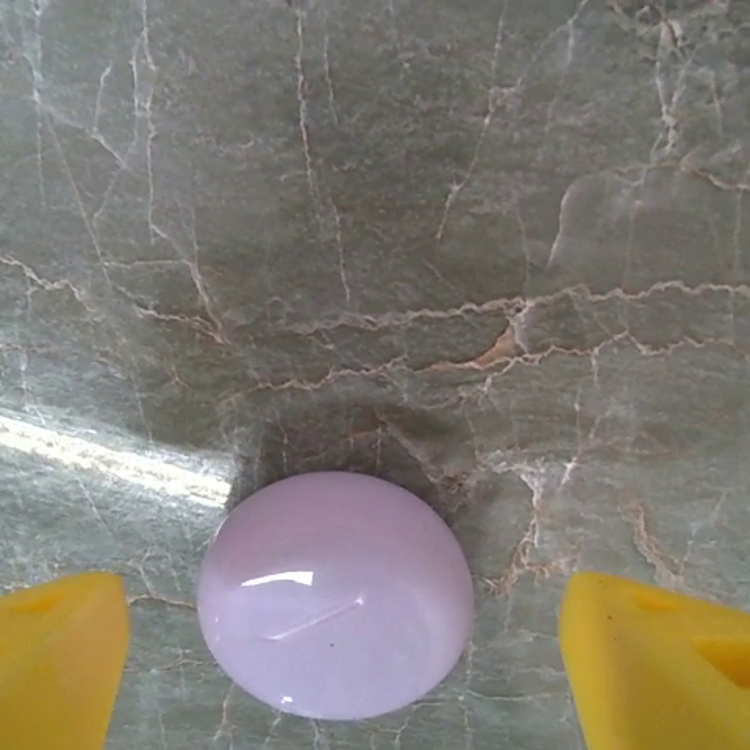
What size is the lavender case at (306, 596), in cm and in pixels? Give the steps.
Actual span ≈ 4.8 cm
Opposite edges: (197, 596), (472, 596)
Apparent span = 472 − 197 = 275 px
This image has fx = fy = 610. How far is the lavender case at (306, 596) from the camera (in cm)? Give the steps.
Depth = focal length × actual span / apparent span = 610 × 4.8 / 275 = 10.6 cm
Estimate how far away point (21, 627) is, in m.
0.07
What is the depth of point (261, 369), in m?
0.11
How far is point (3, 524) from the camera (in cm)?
12.2
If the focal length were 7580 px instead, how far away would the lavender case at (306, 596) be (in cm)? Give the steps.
Depth = focal length × actual span / apparent span = 7580 × 4.8 / 275 = 132.3 cm
